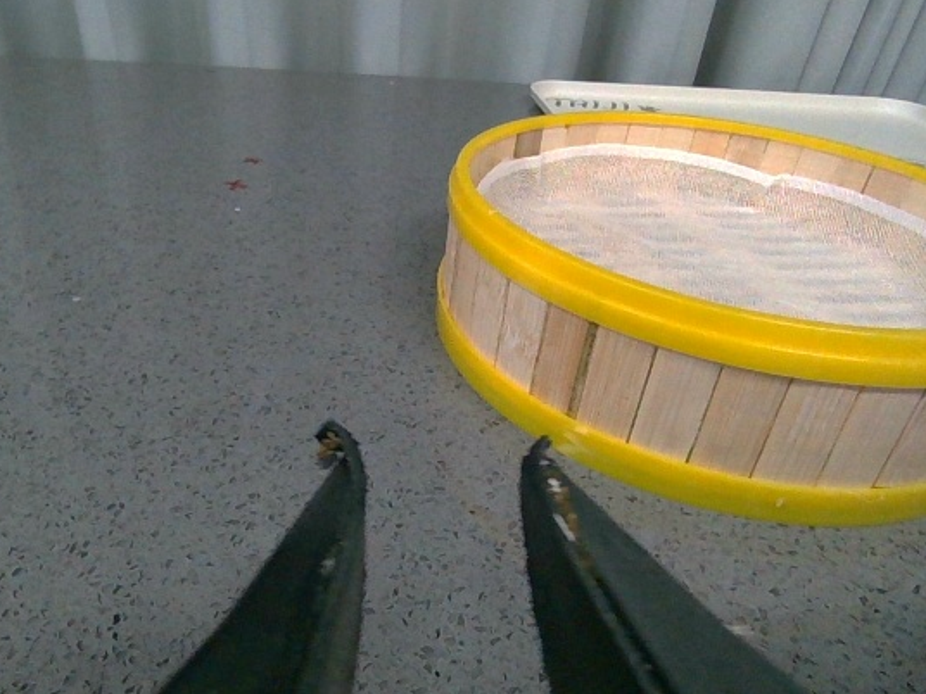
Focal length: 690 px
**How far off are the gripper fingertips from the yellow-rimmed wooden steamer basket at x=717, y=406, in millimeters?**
About 128 mm.

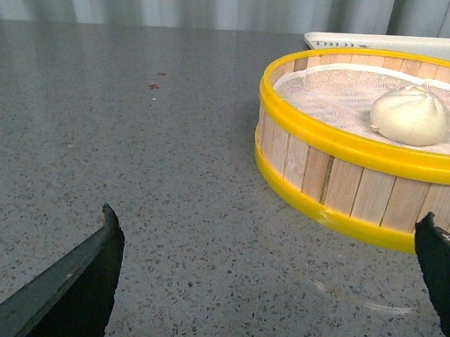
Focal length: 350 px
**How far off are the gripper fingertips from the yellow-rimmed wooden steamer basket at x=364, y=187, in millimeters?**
About 118 mm.

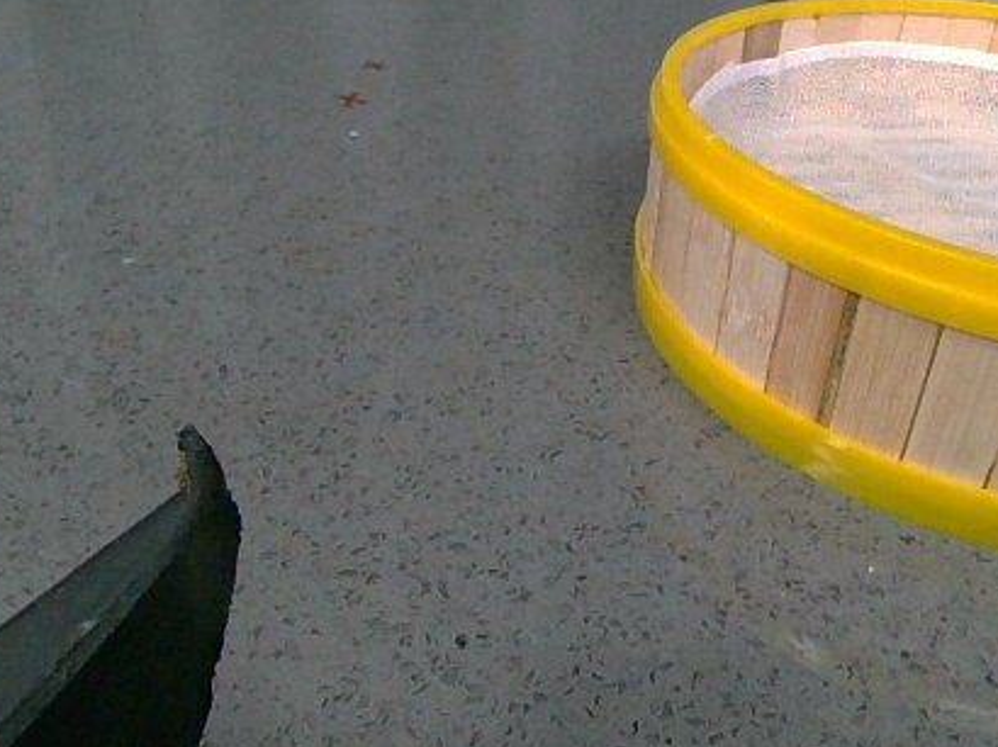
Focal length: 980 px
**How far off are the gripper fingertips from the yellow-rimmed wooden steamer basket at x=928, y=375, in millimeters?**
About 122 mm.

